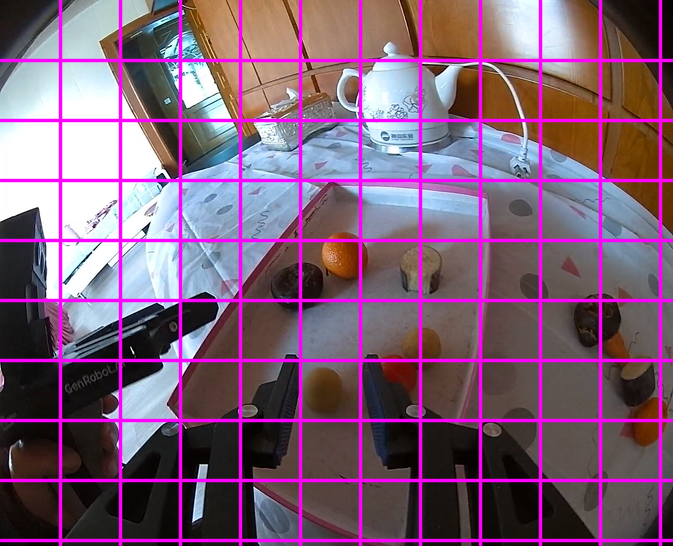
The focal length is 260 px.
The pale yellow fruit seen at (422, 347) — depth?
14.7 cm
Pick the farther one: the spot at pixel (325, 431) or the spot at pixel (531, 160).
the spot at pixel (531, 160)
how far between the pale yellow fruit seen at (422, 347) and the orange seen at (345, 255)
9.3 cm
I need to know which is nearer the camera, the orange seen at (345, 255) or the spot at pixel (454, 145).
the orange seen at (345, 255)
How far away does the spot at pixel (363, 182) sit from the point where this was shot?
28.0 cm
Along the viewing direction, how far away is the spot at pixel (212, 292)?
26.9 cm
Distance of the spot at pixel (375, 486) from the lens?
12.0 cm
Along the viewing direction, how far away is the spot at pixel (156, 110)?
243.0 cm
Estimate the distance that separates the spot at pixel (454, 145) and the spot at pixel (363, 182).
21.9 cm
